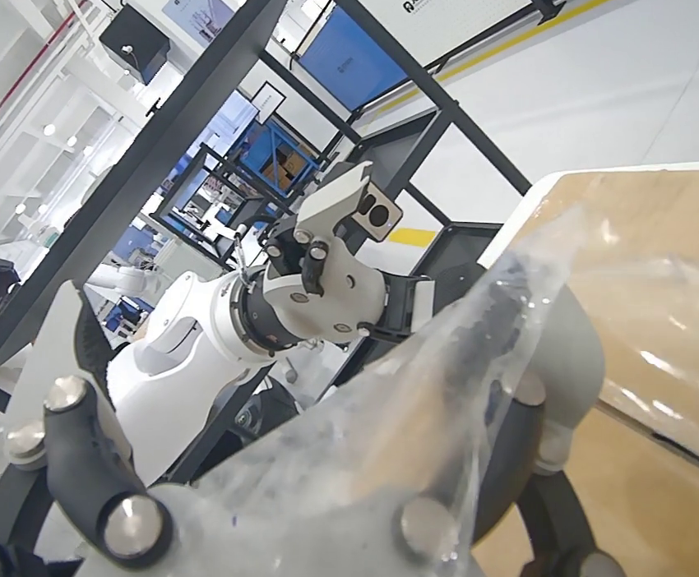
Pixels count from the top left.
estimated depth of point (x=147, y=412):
0.298 m
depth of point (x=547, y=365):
0.088 m
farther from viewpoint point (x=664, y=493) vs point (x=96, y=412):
point (x=664, y=493)
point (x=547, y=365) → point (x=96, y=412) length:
0.091 m
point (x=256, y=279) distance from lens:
0.277 m
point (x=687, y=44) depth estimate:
1.349 m
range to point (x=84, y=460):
0.067 m
